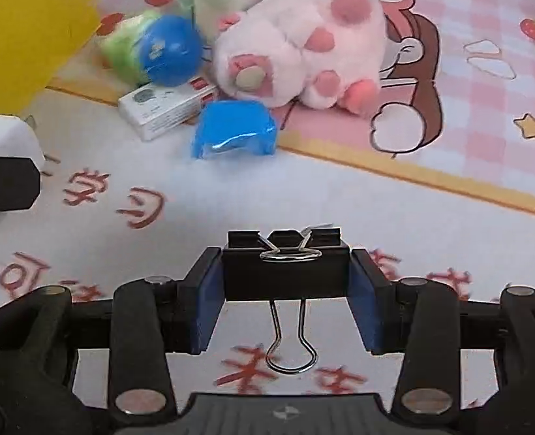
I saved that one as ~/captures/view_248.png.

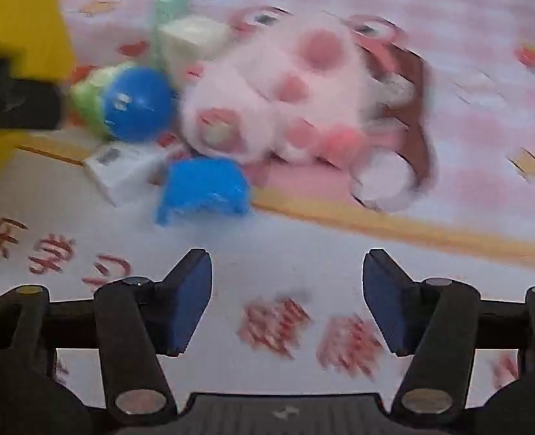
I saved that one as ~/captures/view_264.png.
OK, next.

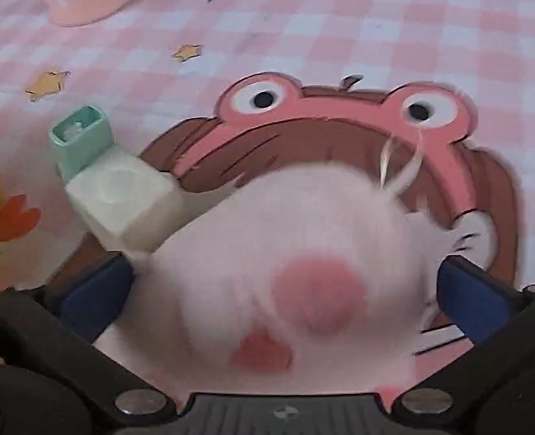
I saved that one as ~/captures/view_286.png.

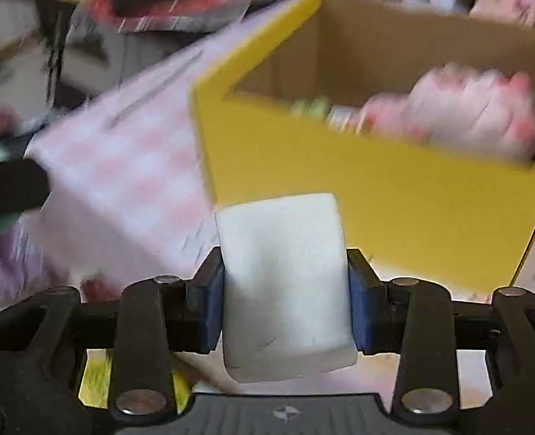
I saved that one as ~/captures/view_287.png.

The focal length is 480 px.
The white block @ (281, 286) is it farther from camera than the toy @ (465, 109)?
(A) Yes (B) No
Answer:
B
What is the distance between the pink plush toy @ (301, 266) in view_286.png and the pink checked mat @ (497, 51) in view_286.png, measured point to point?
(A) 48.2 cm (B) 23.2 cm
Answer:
B
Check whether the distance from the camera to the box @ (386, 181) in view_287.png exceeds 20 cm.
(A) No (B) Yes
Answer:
B
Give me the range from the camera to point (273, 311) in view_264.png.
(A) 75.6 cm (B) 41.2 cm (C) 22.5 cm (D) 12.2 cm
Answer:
C
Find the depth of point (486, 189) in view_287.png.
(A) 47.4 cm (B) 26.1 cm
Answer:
B
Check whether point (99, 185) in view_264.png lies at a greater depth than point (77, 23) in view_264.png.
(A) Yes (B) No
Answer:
B
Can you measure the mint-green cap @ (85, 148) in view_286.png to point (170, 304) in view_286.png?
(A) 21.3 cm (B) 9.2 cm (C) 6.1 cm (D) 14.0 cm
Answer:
B
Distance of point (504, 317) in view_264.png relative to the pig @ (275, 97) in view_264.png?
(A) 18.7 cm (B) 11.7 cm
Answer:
A
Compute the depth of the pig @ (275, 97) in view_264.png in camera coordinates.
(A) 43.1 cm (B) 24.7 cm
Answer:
B
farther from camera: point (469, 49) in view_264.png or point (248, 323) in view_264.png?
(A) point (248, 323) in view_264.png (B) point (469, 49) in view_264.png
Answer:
B
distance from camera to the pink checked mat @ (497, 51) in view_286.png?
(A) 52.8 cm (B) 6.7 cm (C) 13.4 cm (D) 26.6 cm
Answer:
D
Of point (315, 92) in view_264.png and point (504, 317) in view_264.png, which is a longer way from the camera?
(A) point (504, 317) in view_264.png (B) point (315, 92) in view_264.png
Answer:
B
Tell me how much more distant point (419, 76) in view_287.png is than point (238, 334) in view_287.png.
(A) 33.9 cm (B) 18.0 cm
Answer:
A
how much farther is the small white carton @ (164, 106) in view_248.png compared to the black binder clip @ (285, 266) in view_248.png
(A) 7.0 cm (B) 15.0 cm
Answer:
B
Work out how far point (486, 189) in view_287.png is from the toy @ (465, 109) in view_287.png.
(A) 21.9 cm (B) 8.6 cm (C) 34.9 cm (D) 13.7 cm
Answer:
B
